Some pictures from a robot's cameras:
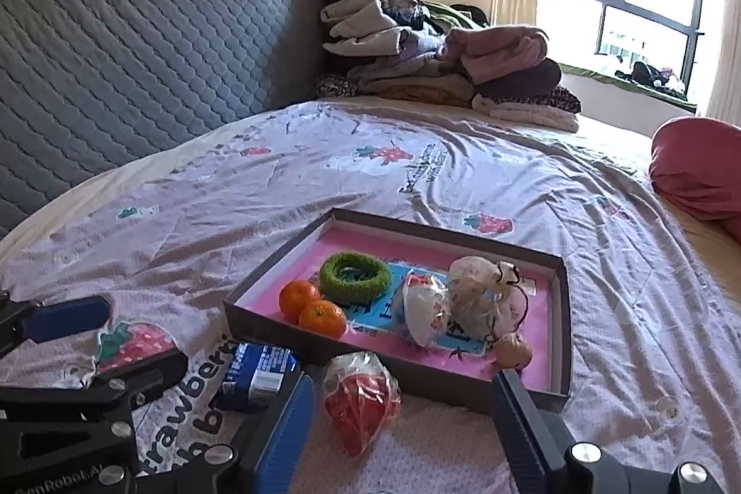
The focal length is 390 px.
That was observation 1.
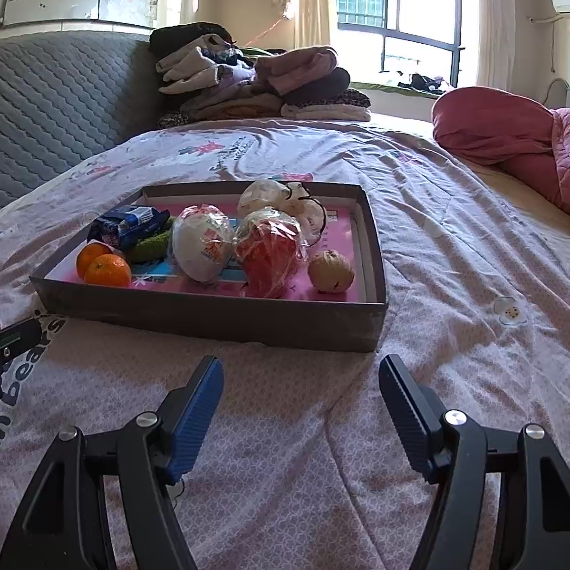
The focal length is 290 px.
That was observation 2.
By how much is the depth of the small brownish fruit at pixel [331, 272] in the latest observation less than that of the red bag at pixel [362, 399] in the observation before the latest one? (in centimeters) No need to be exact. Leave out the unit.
4

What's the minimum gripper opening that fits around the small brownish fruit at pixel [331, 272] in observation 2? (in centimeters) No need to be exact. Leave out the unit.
3

